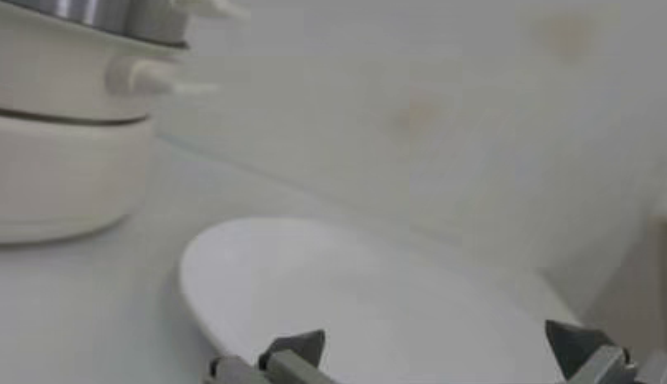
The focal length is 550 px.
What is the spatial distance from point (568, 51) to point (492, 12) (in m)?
0.119

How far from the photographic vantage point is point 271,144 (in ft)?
2.443

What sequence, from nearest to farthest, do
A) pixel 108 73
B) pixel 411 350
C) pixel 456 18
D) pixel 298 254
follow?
1. pixel 108 73
2. pixel 411 350
3. pixel 298 254
4. pixel 456 18

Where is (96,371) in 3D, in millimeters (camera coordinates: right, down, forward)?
(-120, 93, 294)

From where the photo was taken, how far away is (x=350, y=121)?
0.736m

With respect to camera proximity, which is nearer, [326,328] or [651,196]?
[326,328]

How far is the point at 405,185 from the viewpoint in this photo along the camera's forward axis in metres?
0.752

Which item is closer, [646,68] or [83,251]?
[83,251]

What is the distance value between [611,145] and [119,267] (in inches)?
25.50

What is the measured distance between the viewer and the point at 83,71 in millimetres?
354

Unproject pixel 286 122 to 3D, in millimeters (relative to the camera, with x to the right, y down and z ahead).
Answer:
(-59, -91, 739)

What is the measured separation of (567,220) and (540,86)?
0.653 ft

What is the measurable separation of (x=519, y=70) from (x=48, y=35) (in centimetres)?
56.6

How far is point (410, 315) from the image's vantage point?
463 millimetres

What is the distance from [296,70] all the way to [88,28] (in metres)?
0.404

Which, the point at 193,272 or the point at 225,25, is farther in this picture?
the point at 225,25

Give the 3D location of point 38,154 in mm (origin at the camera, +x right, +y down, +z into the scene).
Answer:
(-176, -22, 359)

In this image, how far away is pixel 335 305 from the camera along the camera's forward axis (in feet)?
1.429

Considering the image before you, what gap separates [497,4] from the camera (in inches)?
27.49

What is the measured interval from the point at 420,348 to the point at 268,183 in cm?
36.8

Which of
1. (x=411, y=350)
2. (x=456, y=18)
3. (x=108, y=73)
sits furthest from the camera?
(x=456, y=18)

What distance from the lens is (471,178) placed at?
74.9cm

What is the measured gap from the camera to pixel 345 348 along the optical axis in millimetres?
378
